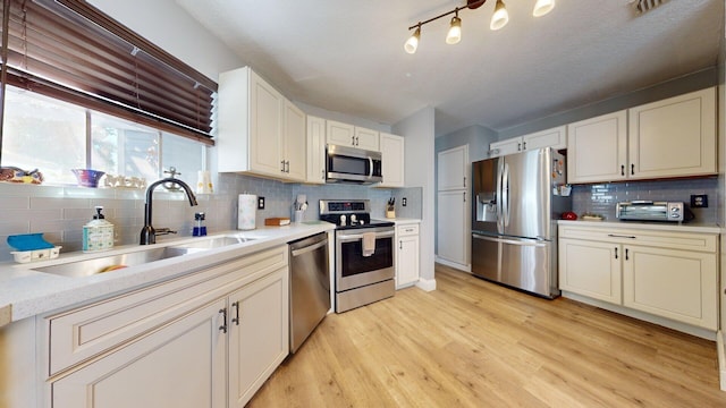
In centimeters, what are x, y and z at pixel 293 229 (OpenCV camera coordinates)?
(-58, 21, 180)

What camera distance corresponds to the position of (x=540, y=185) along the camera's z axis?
2486 millimetres

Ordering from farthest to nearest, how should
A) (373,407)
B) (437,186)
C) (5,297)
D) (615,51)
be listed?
(437,186)
(615,51)
(373,407)
(5,297)

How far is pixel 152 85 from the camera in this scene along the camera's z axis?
4.33ft

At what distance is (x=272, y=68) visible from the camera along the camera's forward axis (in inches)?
81.8

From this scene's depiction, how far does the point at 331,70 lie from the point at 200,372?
7.71 ft

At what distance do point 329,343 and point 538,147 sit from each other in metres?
3.32

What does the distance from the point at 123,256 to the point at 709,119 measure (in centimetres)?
423

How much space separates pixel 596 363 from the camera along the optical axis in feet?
4.98

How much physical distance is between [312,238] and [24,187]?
1.35 m

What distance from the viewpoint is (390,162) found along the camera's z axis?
9.80ft

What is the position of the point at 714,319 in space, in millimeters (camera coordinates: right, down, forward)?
(2713, 890, 1686)

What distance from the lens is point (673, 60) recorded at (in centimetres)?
195

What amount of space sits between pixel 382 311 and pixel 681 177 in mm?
3086

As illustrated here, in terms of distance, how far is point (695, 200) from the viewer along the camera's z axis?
2062 mm

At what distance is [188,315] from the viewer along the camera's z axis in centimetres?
85

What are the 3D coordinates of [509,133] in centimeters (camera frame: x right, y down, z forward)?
(247, -119, 367)

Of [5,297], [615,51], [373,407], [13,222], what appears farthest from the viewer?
[615,51]

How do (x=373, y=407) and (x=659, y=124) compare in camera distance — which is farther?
(x=659, y=124)

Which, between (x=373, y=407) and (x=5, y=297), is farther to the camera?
(x=373, y=407)

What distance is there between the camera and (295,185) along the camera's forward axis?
2641 mm

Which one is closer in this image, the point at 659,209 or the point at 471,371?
the point at 471,371

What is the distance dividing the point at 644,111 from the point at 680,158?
52 cm
